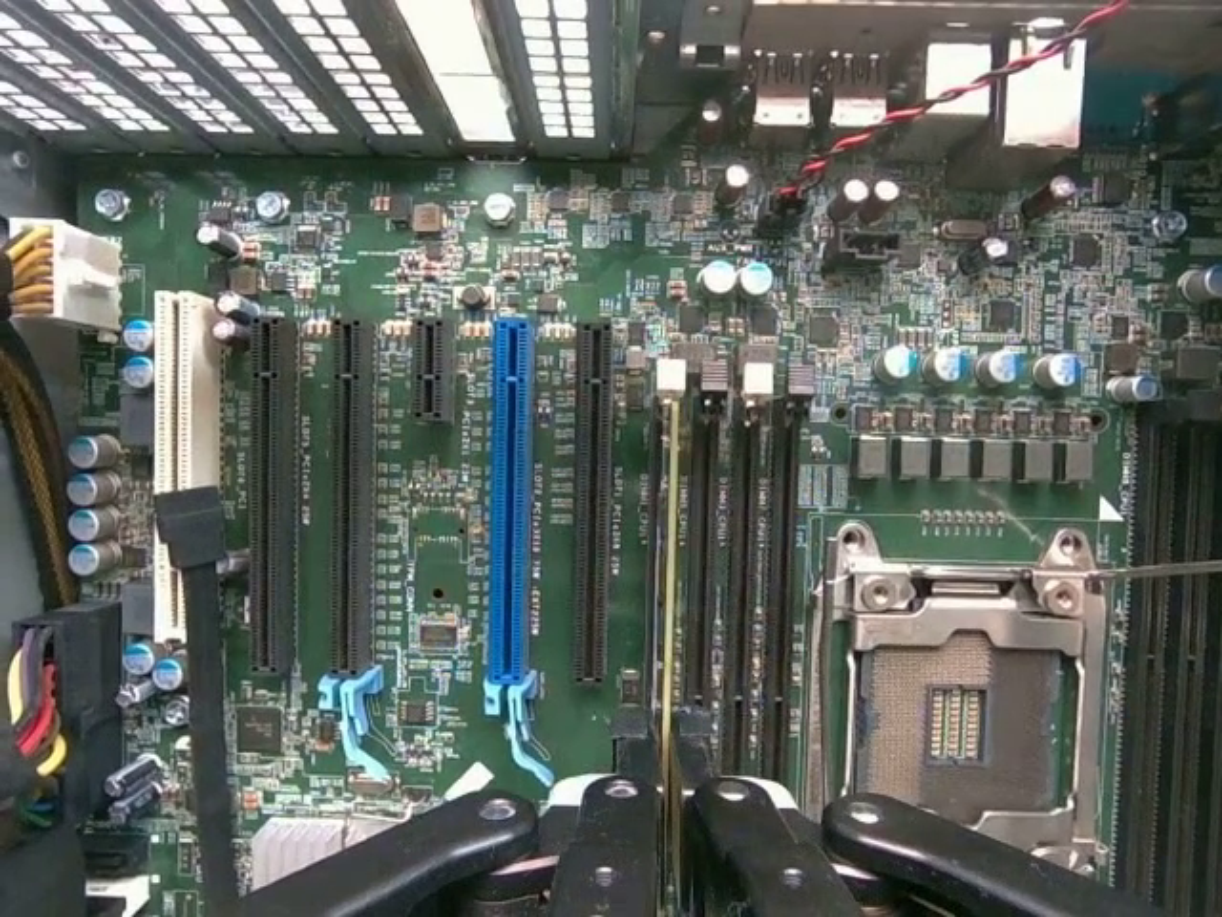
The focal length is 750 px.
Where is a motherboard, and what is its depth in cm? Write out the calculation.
Pixel: (566, 444)
Endpoints: (112, 537), (1131, 516)
Apparent size = √((1131 − 112)² + (537 − 516)²) = 1019 px
True size ≈ 26.8 cm
Distance from the camera = focal length × true size ÷ apparent size = 750 × 26.8 ÷ 1019 = 19.7 cm
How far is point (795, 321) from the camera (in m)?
0.19
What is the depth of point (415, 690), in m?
0.20
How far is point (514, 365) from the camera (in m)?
0.19
